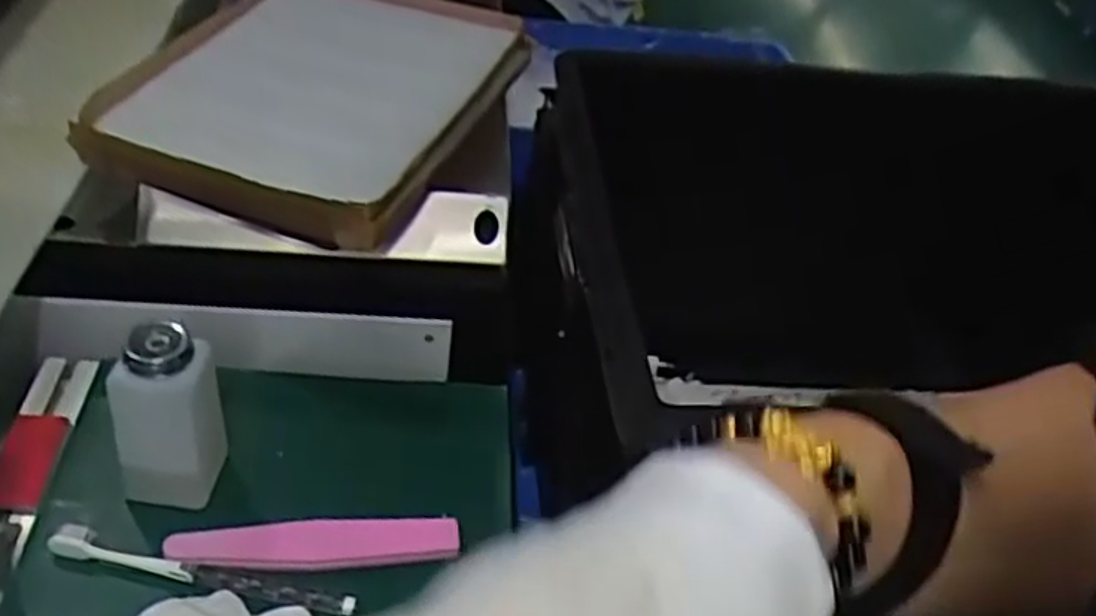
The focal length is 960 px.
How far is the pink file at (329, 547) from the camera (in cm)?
59.0
